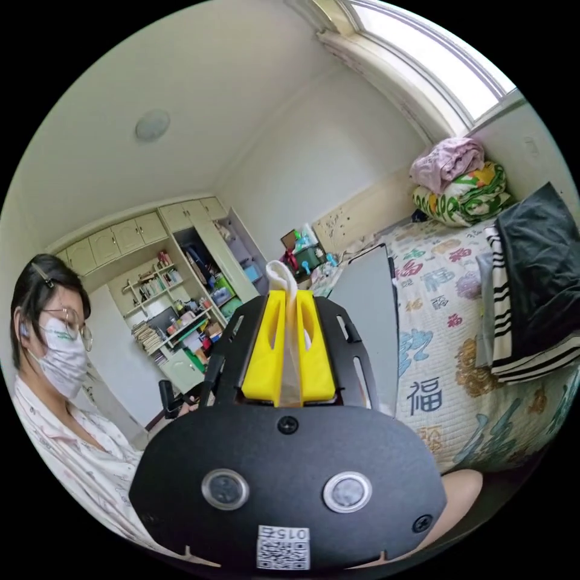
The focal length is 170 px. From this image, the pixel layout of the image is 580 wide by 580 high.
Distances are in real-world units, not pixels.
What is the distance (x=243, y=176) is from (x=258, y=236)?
8.980ft

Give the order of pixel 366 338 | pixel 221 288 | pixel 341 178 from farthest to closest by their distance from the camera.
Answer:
pixel 221 288 > pixel 341 178 > pixel 366 338

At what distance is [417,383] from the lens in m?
0.714

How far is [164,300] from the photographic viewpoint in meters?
5.803

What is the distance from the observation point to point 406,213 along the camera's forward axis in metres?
4.123

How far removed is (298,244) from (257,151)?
14.085 feet

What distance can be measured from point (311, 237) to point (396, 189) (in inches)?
129.97

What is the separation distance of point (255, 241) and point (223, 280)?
7.243ft

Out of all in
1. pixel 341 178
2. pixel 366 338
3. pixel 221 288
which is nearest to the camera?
pixel 366 338

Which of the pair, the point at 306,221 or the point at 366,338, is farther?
the point at 306,221

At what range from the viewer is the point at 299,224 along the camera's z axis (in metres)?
6.078

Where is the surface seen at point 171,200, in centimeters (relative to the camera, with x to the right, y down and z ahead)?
(-489.1, -406.7, 539.6)

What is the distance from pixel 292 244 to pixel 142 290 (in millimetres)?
6199

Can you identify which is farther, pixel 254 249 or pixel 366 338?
pixel 254 249

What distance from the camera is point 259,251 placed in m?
7.382

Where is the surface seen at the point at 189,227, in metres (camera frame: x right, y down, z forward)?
(-4.099, -2.924, 5.923)

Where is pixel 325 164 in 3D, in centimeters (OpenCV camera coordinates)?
(116.8, -449.3, 460.5)

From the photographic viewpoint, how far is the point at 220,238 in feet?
22.522

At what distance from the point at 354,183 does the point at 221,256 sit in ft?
18.733

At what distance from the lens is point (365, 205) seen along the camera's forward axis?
4.679 meters

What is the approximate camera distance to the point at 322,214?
18.107ft

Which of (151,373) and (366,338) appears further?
(151,373)

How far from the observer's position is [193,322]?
5.875 m
